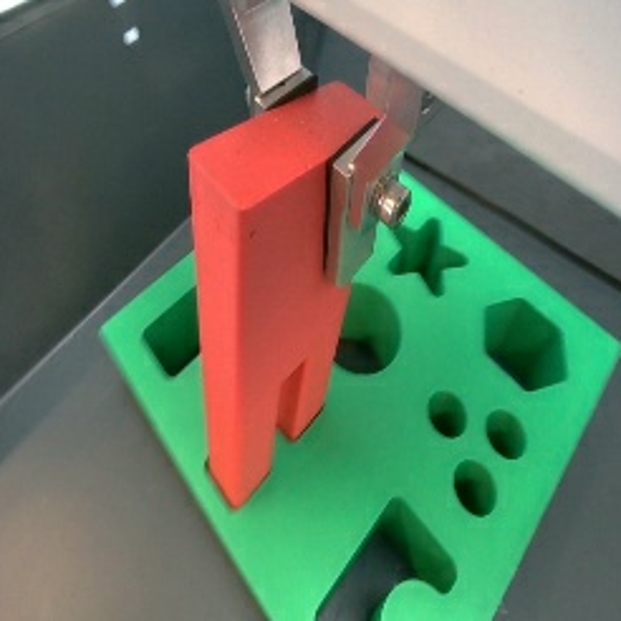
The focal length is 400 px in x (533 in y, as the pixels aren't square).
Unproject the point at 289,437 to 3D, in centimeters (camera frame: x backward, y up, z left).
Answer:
(-20.9, -5.1, 1.1)

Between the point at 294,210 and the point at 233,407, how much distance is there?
0.06 m

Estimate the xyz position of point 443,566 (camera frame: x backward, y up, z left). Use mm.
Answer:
(-196, -95, -65)

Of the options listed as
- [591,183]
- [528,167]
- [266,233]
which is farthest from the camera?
[528,167]

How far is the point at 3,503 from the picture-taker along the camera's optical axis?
234 millimetres

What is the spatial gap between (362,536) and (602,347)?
0.579 feet

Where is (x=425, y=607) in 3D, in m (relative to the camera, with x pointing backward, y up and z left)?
(-0.178, -0.100, -0.051)

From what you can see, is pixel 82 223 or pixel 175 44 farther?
pixel 175 44

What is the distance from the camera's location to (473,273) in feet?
0.88

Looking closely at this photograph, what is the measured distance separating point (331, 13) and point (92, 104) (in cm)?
24.1

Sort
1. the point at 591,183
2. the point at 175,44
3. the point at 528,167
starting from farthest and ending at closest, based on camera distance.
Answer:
the point at 528,167
the point at 175,44
the point at 591,183

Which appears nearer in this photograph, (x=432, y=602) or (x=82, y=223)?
(x=432, y=602)

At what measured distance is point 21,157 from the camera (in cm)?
23.7

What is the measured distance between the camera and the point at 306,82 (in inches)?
4.88

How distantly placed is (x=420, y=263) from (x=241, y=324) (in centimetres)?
22.6

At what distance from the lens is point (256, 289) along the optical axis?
112 mm

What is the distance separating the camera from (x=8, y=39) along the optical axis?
8.69 inches

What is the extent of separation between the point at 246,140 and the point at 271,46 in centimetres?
2.6

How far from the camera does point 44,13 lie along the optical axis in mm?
231

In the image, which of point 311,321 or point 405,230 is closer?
point 311,321

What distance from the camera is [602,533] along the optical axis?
24.5cm

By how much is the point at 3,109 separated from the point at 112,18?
0.274 feet

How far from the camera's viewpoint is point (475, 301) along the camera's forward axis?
0.26 metres
